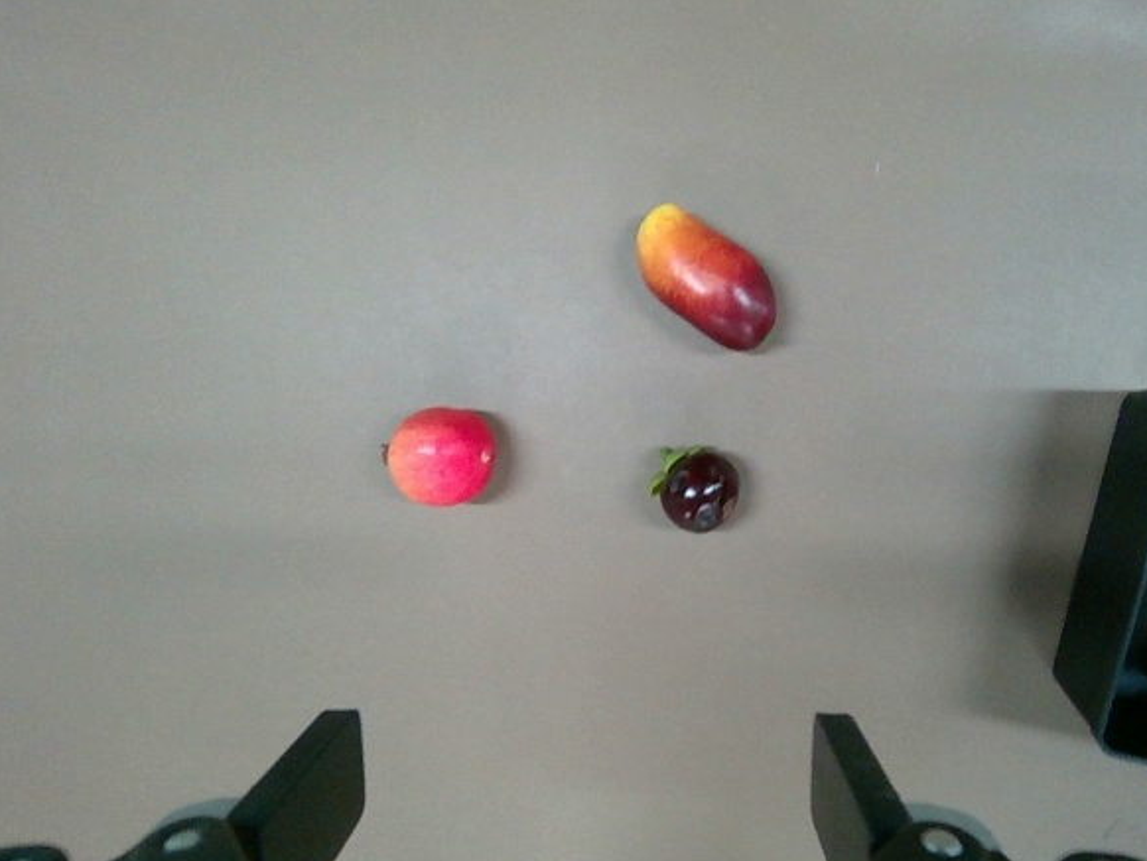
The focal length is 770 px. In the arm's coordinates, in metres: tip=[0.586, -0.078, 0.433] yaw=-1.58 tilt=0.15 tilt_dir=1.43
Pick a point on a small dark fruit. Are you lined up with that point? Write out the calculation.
Small dark fruit: pixel (696, 483)
Spot straight below the gripper: (703, 512)
Gap right in the image ≈ -0.004 m
Gap up in the image ≈ 0.021 m
Image right, in the arm's axes = (cos(yaw), sin(yaw)) = (cos(-1.58), sin(-1.58)) = (-0.009, -1.000)
Image up, in the arm's axes = (-sin(yaw), cos(yaw)) = (1.000, -0.009)
Move = gap right * image right + gap up * image up = -0.004 * (-0.009, -1.000) + 0.021 * (1.000, -0.009) = (0.021, 0.004) m
New position = tip + move = (0.586, -0.078) + (0.021, 0.004) = (0.607, -0.074) m
Length of the move = sqrt(0.021^2 + 0.004^2) = 0.021 m
Lined up (within 0.02 m)? 0.021 >= 0.02, so no
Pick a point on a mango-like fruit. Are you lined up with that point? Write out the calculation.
Mango-like fruit: pixel (696, 268)
Spot straight below the gripper: (703, 512)
Gap right in the image ≈ -0.002 m
Gap up in the image ≈ 0.170 m
Image right, in the arm's axes = (cos(yaw), sin(yaw)) = (cos(-1.58), sin(-1.58)) = (-0.009, -1.000)
Image up, in the arm's axes = (-sin(yaw), cos(yaw)) = (1.000, -0.009)
Move = gap right * image right + gap up * image up = -0.002 * (-0.009, -1.000) + 0.170 * (1.000, -0.009) = (0.170, 0.000) m
New position = tip + move = (0.586, -0.078) + (0.170, 0.000) = (0.756, -0.078) m
Length of the move = sqrt(0.170^2 + 0.000^2) = 0.170 m
Lined up (within 0.02 m)? 0.170 >= 0.02, so no
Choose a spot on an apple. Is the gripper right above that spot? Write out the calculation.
Apple: pixel (442, 450)
Spot straight below the gripper: (703, 512)
Gap right in the image ≈ -0.187 m
Gap up in the image ≈ 0.047 m
Image right, in the arm's axes = (cos(yaw), sin(yaw)) = (cos(-1.58), sin(-1.58)) = (-0.009, -1.000)
Image up, in the arm's axes = (-sin(yaw), cos(yaw)) = (1.000, -0.009)
Move = gap right * image right + gap up * image up = -0.187 * (-0.009, -1.000) + 0.047 * (1.000, -0.009) = (0.049, 0.187) m
New position = tip + move = (0.586, -0.078) + (0.049, 0.187) = (0.635, 0.109) m
Length of the move = sqrt(0.049^2 + 0.187^2) = 0.193 m
Lined up (within 0.02 m)? 0.193 >= 0.02, so no
